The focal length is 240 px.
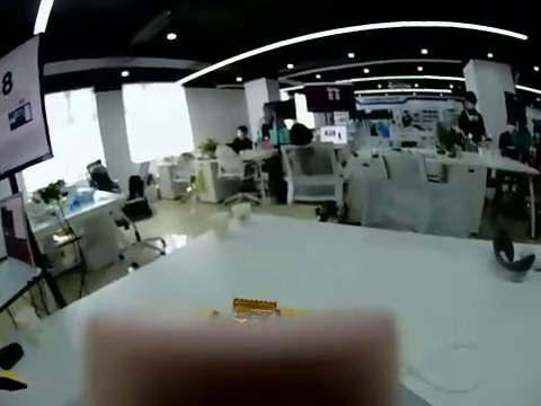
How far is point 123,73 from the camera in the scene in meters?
3.322

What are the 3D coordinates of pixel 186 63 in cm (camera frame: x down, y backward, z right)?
(-283.1, -401.6, -163.9)

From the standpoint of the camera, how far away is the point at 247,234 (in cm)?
90.1

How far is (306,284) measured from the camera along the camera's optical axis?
0.568 metres

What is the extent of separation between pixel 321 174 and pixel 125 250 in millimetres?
2183

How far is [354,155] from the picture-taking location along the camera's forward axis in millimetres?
2525

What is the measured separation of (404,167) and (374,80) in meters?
5.202

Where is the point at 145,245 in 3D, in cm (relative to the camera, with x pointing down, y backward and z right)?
(48.5, -239.7, -139.1)

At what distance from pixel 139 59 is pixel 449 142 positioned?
478.9 centimetres

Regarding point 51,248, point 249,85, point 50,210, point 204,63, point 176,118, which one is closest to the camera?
point 50,210

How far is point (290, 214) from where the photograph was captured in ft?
10.307

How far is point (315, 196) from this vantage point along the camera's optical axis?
203.9 centimetres

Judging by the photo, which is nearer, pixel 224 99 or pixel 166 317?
pixel 166 317

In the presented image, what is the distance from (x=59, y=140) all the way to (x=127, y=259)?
299.2 centimetres

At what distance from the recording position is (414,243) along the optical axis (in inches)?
26.35

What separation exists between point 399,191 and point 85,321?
1.096 meters

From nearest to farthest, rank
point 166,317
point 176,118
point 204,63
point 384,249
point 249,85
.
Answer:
point 166,317 < point 384,249 < point 204,63 < point 176,118 < point 249,85

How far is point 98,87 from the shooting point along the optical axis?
3.449 meters

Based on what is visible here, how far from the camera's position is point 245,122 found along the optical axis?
21.582 feet

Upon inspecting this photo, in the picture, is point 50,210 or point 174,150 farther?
point 174,150

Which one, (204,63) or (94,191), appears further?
(204,63)

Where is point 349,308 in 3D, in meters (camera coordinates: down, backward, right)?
(0.228, -0.465, 0.177)

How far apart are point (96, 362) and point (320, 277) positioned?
0.572 meters
